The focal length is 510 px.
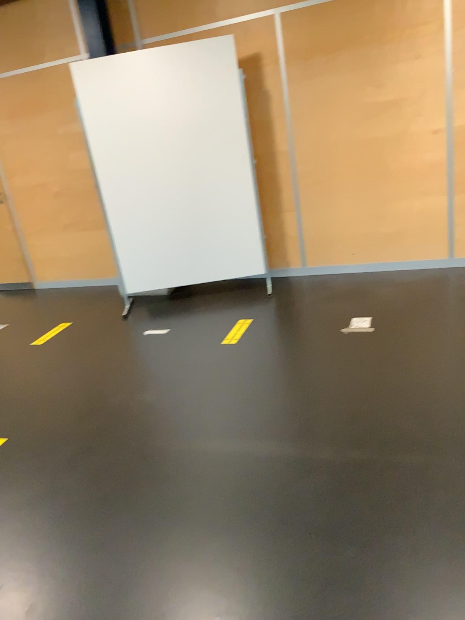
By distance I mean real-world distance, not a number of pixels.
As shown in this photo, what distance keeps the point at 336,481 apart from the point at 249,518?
378 mm

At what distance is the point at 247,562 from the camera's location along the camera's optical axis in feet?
5.69

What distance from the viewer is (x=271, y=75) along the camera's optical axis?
3.99 metres

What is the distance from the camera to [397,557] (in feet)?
5.45

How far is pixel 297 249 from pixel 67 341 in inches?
81.0

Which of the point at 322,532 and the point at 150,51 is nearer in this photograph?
the point at 322,532

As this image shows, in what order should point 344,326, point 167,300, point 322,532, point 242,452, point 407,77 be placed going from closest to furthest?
point 322,532 → point 242,452 → point 344,326 → point 407,77 → point 167,300

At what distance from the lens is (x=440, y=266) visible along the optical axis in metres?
4.09

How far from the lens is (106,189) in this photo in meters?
4.07

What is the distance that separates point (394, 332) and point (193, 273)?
181 cm

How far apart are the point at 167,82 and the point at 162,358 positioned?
6.68ft

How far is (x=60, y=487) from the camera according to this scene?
2281 mm

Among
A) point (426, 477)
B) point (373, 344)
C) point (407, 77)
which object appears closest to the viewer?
point (426, 477)

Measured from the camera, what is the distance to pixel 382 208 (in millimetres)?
4109

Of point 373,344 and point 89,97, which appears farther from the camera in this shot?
point 89,97

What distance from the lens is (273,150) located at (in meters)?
4.23

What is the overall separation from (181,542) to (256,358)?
1.44 meters

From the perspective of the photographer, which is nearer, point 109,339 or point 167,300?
point 109,339

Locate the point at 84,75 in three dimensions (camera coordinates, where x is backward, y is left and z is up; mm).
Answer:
(-3807, 1086, 1690)

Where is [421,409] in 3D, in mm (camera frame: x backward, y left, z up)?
(-2393, -885, -494)

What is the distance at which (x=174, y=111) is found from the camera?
3857mm

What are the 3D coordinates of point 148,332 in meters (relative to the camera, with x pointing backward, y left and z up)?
(-3.81, 0.62, -0.21)

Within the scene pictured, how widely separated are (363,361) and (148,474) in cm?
136
